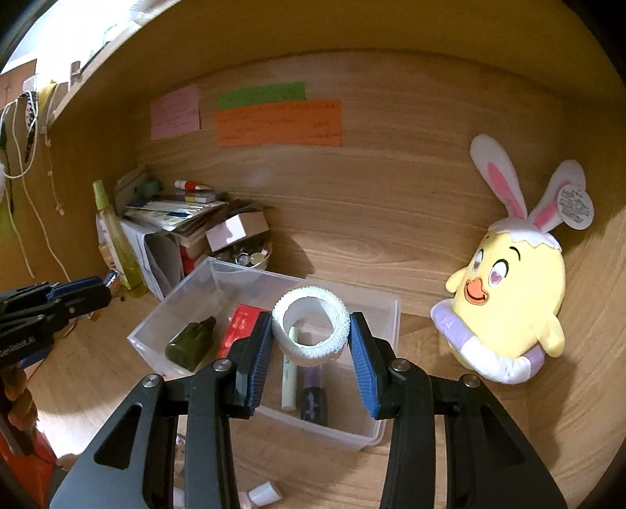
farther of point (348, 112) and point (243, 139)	point (243, 139)
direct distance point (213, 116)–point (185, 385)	15 inches
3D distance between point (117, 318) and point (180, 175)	11 inches
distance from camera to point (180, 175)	16 inches
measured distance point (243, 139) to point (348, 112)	6 inches
